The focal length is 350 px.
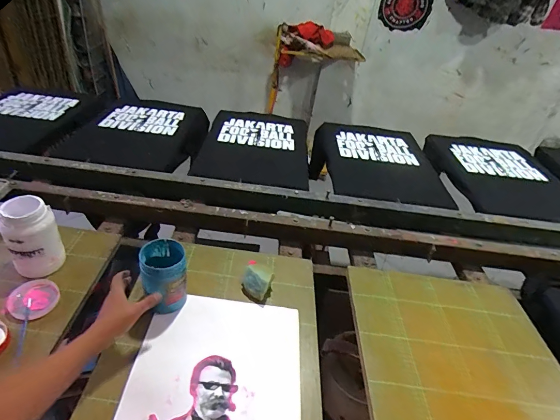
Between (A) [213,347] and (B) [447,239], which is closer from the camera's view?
(A) [213,347]

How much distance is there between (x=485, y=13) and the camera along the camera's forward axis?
2189 mm

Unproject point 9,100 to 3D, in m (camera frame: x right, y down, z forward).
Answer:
(-1.122, -0.454, 1.341)

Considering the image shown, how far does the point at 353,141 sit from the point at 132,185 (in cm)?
92.6

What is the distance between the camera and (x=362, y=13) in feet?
8.067

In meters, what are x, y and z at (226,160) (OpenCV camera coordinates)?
(-0.212, -0.195, 1.342)

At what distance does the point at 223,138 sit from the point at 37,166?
0.638 meters

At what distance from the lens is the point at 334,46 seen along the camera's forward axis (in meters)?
2.398

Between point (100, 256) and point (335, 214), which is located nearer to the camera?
point (100, 256)

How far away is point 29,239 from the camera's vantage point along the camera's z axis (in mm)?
638

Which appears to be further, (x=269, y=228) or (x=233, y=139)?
(x=233, y=139)

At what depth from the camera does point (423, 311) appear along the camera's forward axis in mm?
806

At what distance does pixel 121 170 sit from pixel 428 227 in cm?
91.5

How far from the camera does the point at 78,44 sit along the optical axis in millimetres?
2128

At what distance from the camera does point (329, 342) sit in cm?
121.0

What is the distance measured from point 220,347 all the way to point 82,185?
69.6 centimetres

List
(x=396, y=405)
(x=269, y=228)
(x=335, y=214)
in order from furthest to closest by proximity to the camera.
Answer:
(x=335, y=214) → (x=269, y=228) → (x=396, y=405)

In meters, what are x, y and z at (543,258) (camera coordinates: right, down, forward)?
(0.665, 0.124, 0.951)

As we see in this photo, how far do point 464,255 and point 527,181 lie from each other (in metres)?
0.624

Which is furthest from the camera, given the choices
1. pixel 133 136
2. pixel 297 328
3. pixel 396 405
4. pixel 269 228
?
pixel 133 136

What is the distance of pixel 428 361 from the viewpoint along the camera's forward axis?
0.706 metres

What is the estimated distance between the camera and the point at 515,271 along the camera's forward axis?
97.3 centimetres

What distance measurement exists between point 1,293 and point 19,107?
981mm
